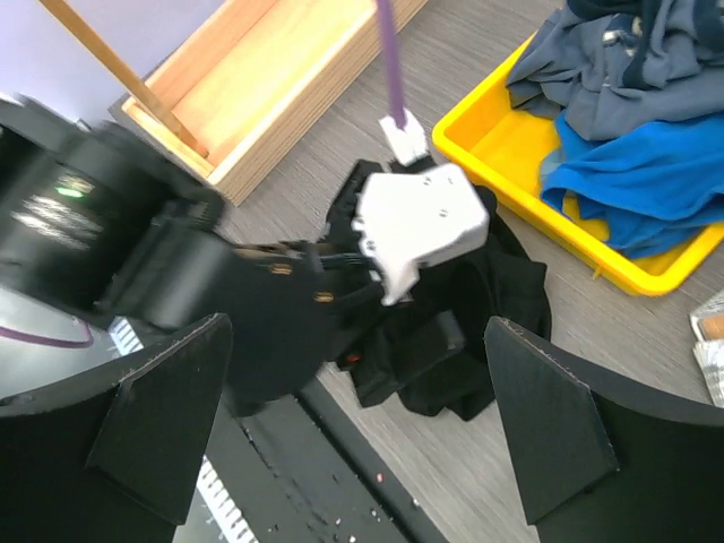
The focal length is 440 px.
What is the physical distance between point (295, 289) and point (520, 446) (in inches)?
3.66

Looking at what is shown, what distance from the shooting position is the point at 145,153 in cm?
20.3

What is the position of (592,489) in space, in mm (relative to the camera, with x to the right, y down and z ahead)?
(41, 40, 79)

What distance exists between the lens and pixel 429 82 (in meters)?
0.534

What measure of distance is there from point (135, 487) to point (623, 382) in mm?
100

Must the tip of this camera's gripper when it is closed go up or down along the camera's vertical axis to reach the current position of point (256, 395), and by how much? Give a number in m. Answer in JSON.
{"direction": "down", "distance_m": 0.028}

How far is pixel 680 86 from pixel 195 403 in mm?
396

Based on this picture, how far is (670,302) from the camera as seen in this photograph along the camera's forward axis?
370 mm

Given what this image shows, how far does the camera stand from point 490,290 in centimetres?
35.2

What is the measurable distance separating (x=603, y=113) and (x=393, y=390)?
0.280 metres

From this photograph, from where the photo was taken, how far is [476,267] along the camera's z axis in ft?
1.169

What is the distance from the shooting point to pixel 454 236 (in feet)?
0.687

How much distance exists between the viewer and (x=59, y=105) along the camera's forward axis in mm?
677

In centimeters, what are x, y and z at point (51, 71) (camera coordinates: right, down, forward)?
(-45.7, -29.1, 64.1)

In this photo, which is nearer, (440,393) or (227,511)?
(440,393)

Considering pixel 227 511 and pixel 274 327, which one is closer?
pixel 274 327

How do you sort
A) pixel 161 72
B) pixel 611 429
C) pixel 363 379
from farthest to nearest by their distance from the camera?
1. pixel 161 72
2. pixel 363 379
3. pixel 611 429

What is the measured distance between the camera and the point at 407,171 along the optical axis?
22.5 centimetres

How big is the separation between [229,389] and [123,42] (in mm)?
723

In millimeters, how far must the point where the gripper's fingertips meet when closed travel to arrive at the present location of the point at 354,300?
91

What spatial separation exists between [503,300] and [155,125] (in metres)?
0.485

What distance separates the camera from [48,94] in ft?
2.155

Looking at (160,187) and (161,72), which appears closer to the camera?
(160,187)

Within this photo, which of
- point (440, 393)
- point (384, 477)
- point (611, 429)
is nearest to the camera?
point (611, 429)

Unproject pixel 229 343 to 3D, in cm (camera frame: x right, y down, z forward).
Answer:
(-4.5, 2.4, 14.8)

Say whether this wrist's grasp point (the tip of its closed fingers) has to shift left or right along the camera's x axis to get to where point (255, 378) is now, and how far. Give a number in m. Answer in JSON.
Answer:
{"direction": "left", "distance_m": 0.037}

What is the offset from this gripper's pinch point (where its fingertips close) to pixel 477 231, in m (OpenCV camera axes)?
(0.058, -0.037, 0.065)
